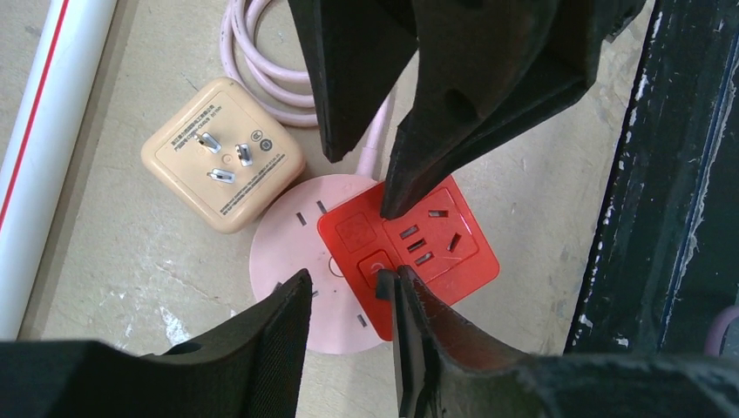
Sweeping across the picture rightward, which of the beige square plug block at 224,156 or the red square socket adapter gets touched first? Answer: the beige square plug block
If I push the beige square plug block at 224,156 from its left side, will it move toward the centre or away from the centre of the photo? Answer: toward the centre
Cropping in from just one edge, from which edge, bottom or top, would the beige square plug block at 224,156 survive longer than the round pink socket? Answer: bottom
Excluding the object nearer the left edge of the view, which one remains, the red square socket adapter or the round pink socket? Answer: the red square socket adapter
